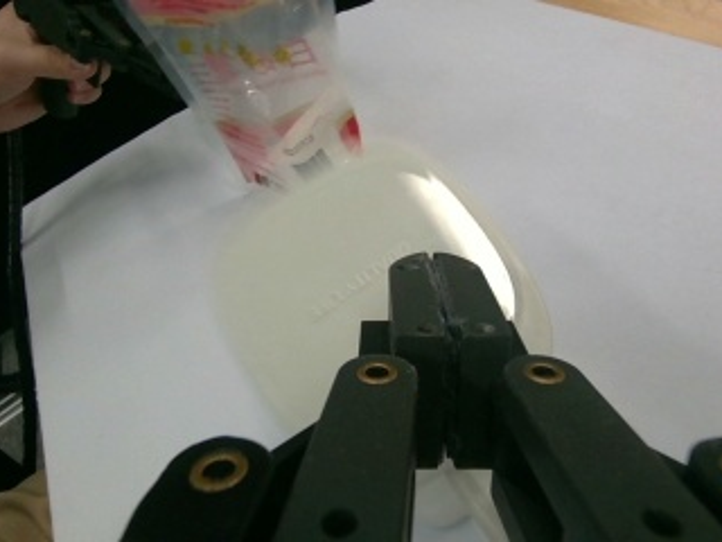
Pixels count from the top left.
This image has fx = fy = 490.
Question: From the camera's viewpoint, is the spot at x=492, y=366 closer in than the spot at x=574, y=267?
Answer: Yep.

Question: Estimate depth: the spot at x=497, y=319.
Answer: 3.4 inches.

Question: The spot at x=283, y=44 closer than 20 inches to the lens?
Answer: Yep.

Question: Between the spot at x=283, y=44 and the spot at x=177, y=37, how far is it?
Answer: 2.5 inches.

